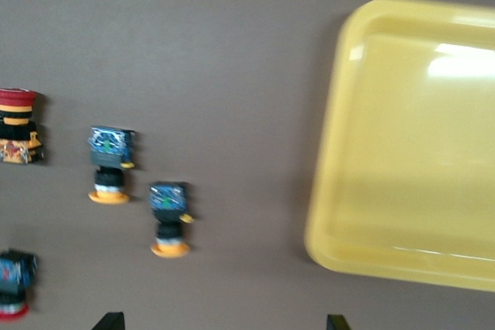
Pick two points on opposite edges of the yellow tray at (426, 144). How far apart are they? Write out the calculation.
Actual span ≈ 27.2 cm
Edge pixels: (416, 281), (448, 4)
Span in the image = sqrt((448 - 416)^2 + (281 - 4)^2) = 279 px
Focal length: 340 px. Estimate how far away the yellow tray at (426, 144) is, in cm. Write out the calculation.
Depth = focal length * actual span / span in the image = 340 * 27.2 / 279 = 33.1 cm
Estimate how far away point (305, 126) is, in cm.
35.7
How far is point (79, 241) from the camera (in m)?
0.406
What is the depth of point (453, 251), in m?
0.383
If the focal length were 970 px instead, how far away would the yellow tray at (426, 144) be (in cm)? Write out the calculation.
Depth = focal length * actual span / span in the image = 970 * 27.2 / 279 = 94.6 cm
